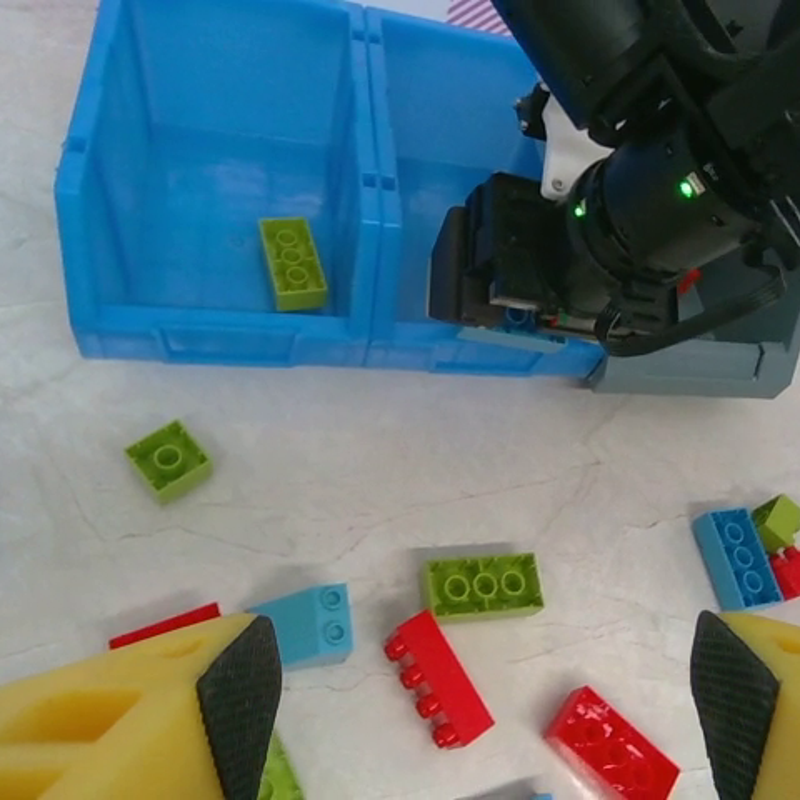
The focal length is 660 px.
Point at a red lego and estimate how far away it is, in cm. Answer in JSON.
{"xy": [447, 699], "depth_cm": 31.1}
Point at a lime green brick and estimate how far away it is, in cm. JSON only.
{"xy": [295, 267], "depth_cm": 41.7}
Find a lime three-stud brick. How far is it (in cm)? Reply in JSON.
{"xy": [492, 587], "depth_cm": 35.8}
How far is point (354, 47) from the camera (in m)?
0.41
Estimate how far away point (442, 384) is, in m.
0.44
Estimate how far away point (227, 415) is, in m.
0.39
